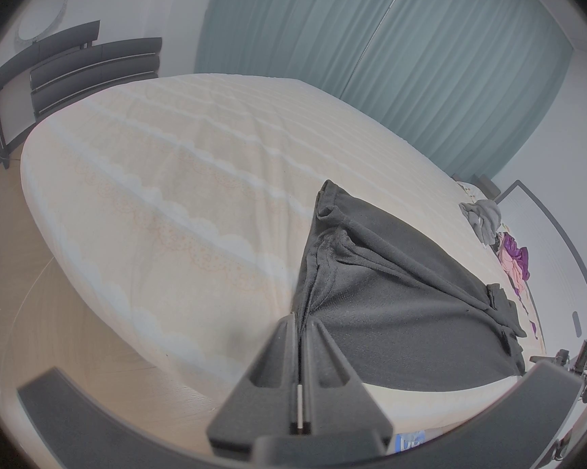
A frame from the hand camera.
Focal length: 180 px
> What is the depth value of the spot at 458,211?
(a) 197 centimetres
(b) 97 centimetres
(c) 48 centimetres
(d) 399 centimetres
c
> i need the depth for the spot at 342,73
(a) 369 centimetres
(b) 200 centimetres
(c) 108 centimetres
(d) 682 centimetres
c
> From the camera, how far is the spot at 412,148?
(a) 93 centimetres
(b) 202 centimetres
a
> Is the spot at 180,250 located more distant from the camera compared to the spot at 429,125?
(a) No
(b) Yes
a
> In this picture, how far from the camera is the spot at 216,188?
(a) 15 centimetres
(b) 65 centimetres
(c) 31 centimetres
a
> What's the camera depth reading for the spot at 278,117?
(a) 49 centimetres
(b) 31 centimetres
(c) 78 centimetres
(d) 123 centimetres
b
